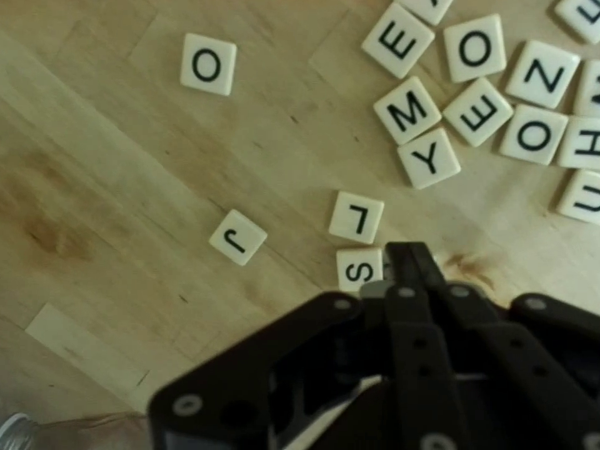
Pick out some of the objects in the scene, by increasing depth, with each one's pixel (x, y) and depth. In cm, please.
- white letter tile: [475, 49]; 15.9 cm
- white letter tile: [543, 72]; 16.0 cm
- white letter tile: [397, 42]; 16.1 cm
- white letter tile: [480, 110]; 16.6 cm
- white letter tile: [534, 134]; 16.7 cm
- white letter tile: [409, 110]; 16.8 cm
- white letter tile: [208, 64]; 16.9 cm
- white letter tile: [430, 159]; 17.4 cm
- white letter tile: [355, 217]; 18.5 cm
- white letter tile: [356, 267]; 19.3 cm
- white letter tile: [237, 237]; 19.3 cm

